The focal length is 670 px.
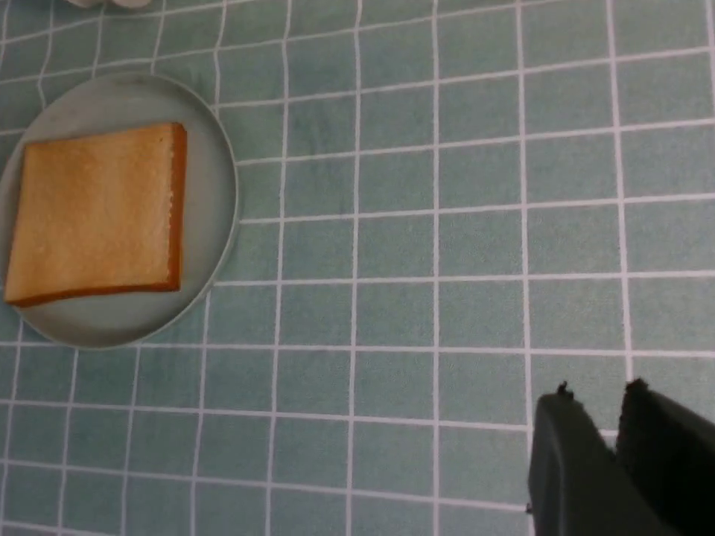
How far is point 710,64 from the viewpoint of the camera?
36.1cm

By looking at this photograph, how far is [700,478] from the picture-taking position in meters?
0.09

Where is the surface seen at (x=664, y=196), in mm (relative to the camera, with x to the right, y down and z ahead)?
(157, -36, 354)

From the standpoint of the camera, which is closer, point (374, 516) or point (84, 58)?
point (374, 516)

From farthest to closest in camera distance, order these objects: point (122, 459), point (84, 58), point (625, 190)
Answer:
point (84, 58) > point (122, 459) > point (625, 190)

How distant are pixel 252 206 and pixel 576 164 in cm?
19.3

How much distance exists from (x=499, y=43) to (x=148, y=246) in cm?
24.1

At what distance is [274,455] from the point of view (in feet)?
1.28

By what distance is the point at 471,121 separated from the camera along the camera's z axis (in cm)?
39.4

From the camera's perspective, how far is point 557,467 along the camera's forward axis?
0.298ft

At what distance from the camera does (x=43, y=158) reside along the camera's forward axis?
447mm

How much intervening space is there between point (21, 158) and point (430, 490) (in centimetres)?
35.5

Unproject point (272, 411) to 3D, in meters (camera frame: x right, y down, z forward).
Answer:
(-0.050, 0.085, 0.396)

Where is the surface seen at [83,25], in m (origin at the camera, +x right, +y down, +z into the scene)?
(-0.205, -0.181, 0.503)

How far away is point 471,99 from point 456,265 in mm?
99

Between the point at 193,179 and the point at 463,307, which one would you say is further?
the point at 193,179

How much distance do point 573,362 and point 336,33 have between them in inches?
9.79

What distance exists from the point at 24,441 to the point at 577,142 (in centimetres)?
39.6

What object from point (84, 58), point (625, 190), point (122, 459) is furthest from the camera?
point (84, 58)

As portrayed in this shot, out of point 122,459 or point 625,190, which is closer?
point 625,190

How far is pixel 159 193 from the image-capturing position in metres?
0.42

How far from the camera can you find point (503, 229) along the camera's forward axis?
1.233 ft

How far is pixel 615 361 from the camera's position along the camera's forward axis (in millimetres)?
345
